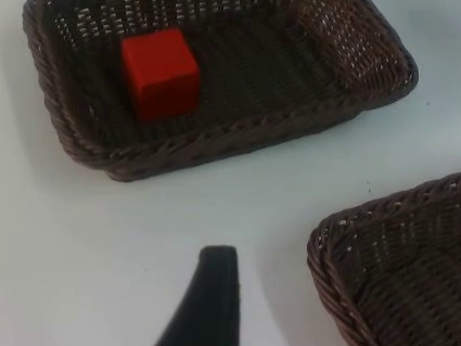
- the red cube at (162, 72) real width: 6 cm
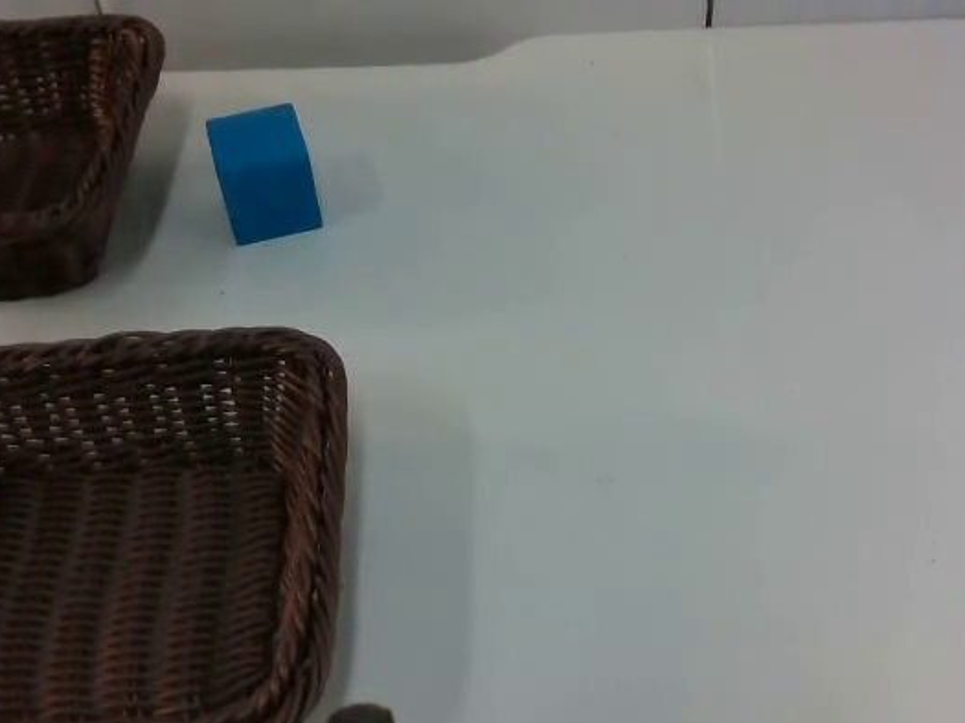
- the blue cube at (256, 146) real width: 5 cm
